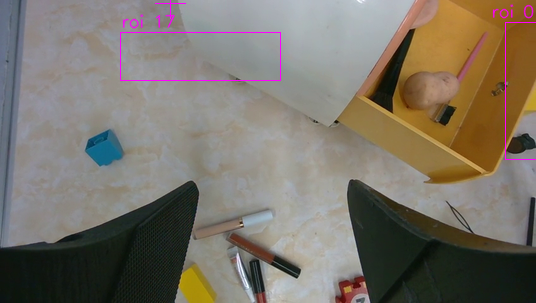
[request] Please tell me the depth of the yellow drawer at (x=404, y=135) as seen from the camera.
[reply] Roughly 23.1 centimeters
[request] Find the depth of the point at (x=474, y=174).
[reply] Roughly 22.1 centimeters
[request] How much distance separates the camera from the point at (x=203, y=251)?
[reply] Roughly 35.3 centimeters
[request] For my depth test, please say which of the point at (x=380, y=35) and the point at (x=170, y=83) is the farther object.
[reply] The point at (x=170, y=83)
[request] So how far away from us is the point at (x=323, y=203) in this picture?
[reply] Roughly 37.2 centimeters
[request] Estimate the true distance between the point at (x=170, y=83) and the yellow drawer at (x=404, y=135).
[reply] Roughly 31.6 centimeters
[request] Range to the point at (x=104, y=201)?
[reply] Roughly 35.8 centimeters
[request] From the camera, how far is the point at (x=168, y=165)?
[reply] Roughly 37.1 centimeters
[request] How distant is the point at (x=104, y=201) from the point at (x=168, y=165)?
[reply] Roughly 9.5 centimeters
